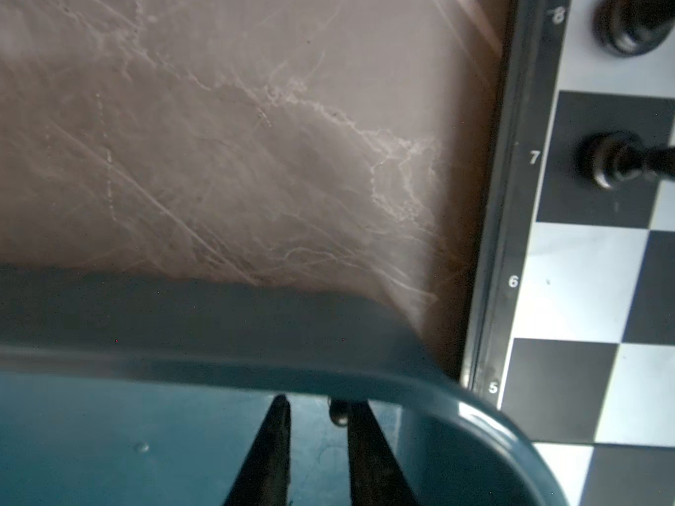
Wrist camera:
Operator: Which side edge, right or left, would the board at <634, 348> leave the frame through if it took the shortest horizontal path out?
Robot: Right.
Operator: A card covers exactly one half of the image, left or right. Which half must it be if the part of the board at <634, 348> is hidden?
Robot: Right.
Operator: To bring the black chessman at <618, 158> and the gripper together by moving only the gripper, which way should it go in the camera view: right or left?
Robot: Right.
Operator: If the camera rolled a half turn around its lens axis, which side of the image would the black chessman be on, left or right?
Robot: Left.
